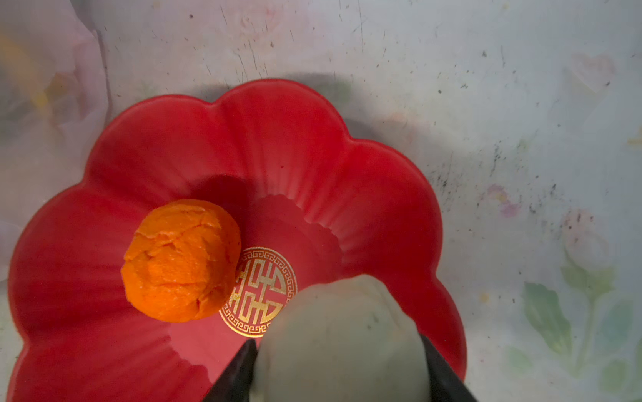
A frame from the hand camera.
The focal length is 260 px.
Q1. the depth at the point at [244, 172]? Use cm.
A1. Around 19 cm.

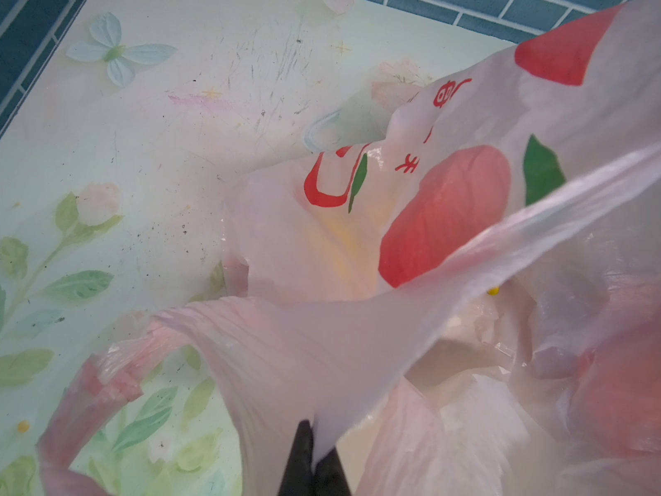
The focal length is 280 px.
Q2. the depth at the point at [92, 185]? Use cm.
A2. Around 27 cm.

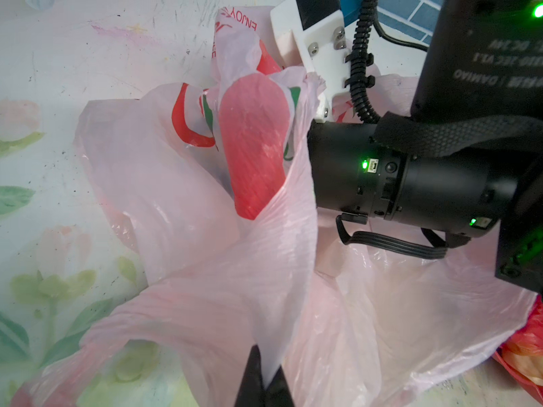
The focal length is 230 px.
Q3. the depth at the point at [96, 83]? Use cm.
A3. Around 25 cm.

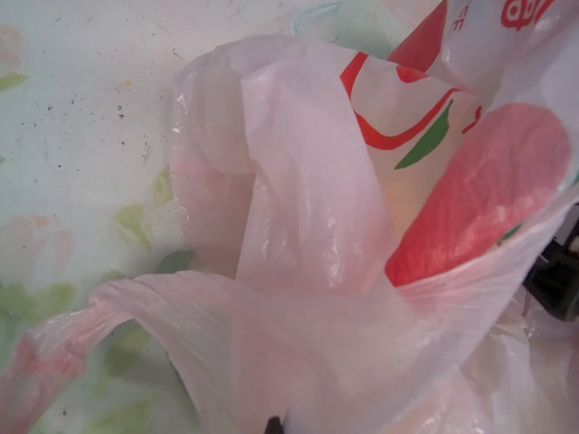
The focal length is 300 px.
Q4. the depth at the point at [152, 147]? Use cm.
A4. Around 21 cm.

